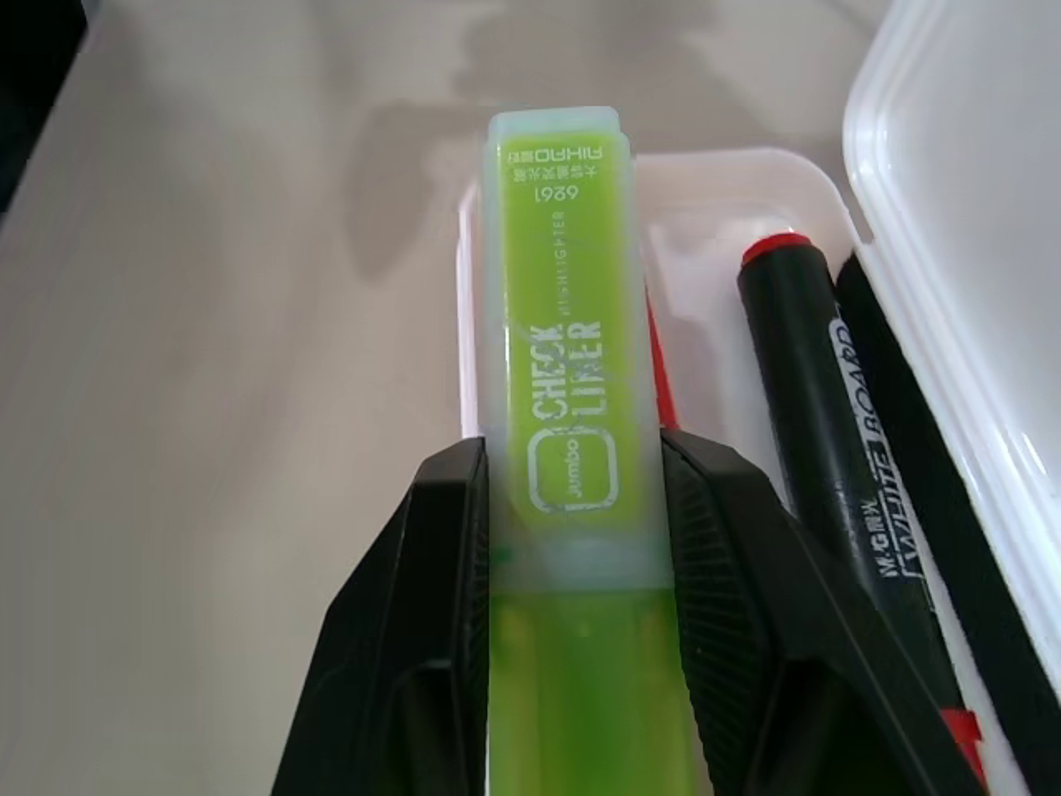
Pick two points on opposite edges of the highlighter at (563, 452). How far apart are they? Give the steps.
Real size ≈ 2.4 cm
Opposite edges: (491, 453), (660, 451)
Size in pixels = √((660 - 491)² + (453 - 451)²) = 169 px
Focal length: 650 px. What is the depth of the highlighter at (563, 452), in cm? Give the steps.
Depth = focal length × real size / size in pixels = 650 × 2.4 / 169 = 9.2 cm
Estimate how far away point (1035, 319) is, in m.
0.115
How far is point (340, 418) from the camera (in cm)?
13.9
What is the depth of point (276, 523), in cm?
12.9
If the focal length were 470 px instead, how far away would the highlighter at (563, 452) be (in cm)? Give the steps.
Depth = focal length × real size / size in pixels = 470 × 2.4 / 169 = 6.7 cm
